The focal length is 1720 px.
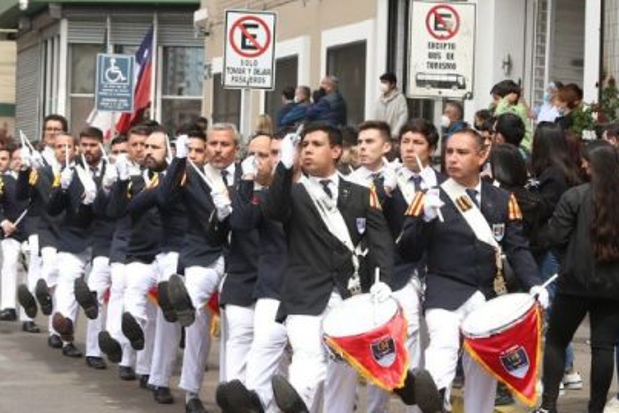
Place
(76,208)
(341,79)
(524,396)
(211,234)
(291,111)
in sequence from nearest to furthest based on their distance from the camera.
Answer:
(524,396) < (211,234) < (76,208) < (291,111) < (341,79)

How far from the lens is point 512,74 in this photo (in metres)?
20.4

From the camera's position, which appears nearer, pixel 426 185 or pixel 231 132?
pixel 426 185

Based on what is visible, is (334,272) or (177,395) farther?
(177,395)

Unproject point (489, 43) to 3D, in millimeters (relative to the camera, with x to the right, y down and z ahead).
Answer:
(2107, -1913, 20345)

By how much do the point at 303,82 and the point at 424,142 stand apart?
15477mm

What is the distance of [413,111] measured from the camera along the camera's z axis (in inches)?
893

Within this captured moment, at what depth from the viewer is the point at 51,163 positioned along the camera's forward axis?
15.0 meters

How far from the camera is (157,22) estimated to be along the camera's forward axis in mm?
43402

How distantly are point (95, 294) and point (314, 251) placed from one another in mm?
4949

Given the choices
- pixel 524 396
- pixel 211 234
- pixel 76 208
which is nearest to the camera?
pixel 524 396

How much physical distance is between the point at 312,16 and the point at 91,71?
18.9 meters

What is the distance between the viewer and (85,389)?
12.5 m

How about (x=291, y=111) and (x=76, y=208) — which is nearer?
(x=76, y=208)

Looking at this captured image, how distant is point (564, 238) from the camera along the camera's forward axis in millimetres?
10587

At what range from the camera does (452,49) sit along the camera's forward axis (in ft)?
50.5

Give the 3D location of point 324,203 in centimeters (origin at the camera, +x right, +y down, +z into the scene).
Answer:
(8, -2, 934)

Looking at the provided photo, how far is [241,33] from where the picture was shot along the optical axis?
1862 centimetres

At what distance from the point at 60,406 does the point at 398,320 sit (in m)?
3.54

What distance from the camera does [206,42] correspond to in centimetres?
3147

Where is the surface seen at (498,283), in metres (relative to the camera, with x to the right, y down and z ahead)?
(1.53, 0.62, 14.05)

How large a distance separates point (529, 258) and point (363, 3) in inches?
570

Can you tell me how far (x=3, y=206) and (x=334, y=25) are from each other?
9050 millimetres
